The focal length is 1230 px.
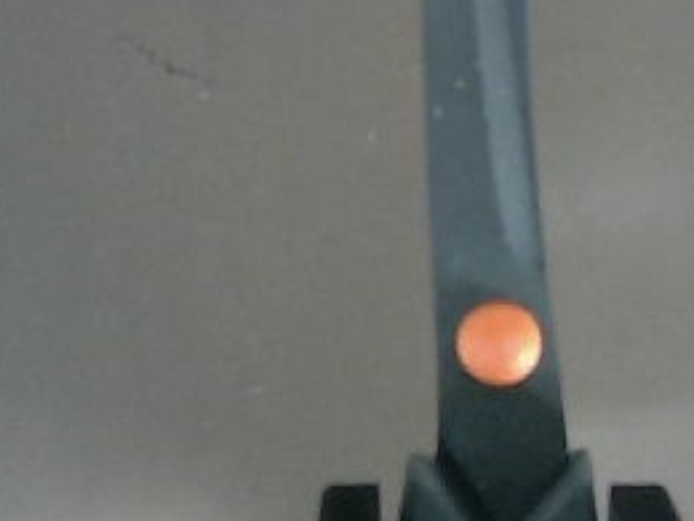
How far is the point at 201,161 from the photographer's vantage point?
200 mm

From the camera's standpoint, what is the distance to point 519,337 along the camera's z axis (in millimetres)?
144

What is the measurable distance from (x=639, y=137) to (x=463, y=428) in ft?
0.234

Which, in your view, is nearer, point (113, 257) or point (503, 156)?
point (503, 156)

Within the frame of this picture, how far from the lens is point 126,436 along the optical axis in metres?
0.210

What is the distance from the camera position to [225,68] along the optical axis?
0.197 m

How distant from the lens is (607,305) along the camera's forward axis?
202mm

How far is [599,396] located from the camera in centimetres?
20.6

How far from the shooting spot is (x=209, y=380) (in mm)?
208

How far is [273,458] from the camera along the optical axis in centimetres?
21.1

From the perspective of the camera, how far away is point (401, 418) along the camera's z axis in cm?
20.8

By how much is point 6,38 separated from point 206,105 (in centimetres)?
3.3

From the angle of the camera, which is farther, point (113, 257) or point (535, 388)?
point (113, 257)

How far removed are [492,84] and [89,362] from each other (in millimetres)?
96

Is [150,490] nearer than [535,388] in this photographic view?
No

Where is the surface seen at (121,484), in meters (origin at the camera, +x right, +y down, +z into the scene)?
(-0.038, 0.038, 0.212)

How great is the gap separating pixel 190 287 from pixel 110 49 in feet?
0.133

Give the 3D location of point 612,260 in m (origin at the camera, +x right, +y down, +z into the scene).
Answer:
(0.044, 0.000, 0.201)

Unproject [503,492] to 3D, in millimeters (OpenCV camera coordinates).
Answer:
(19, 28, 147)
